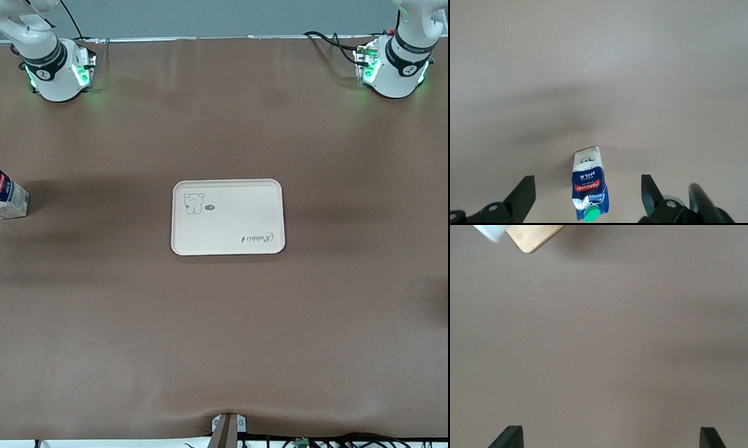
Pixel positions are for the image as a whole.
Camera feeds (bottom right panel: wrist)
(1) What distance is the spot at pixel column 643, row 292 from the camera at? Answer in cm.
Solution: 60.0 cm.
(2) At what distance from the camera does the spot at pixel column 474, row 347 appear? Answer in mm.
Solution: 681 mm.
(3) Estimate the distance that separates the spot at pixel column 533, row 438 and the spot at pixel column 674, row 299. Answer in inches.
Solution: 17.7 in.
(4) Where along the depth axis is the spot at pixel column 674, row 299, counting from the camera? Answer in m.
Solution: 0.593 m.
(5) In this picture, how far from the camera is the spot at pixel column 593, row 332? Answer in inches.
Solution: 24.9 in.
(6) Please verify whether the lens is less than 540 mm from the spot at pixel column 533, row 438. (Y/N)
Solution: N.
